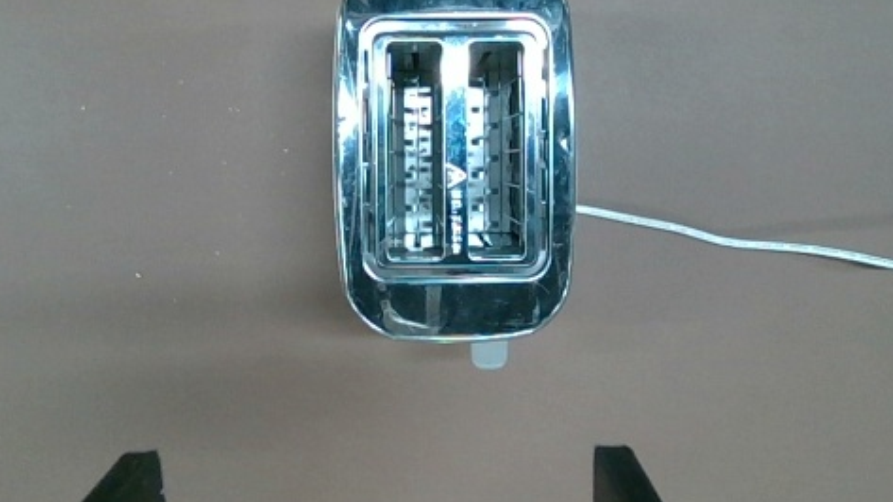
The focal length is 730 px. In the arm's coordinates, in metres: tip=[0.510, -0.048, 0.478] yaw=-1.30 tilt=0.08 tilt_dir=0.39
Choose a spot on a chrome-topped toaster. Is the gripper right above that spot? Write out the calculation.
Chrome-topped toaster: at (455, 174)
Spot straight below the gripper: (411, 272)
Gap right in the picture ≈ 0.030 m
Gap up in the picture ≈ 0.062 m
Picture right, in the arm's axes = (cos(yaw), sin(yaw)) = (cos(-1.30), sin(-1.30)) = (0.267, -0.964)
Picture up, in the arm's axes = (-sin(yaw), cos(yaw)) = (0.964, 0.267)
Move = gap right * picture right + gap up * picture up = 0.030 * (0.267, -0.964) + 0.062 * (0.964, 0.267) = (0.068, -0.012) m
New position = tip + move = (0.510, -0.048) + (0.068, -0.012) = (0.578, -0.060) m
Distance to move = sqrt(0.068^2 + (-0.012)^2) = 0.069 m
Lined up (within 0.02 m)? 0.069 >= 0.02, so no
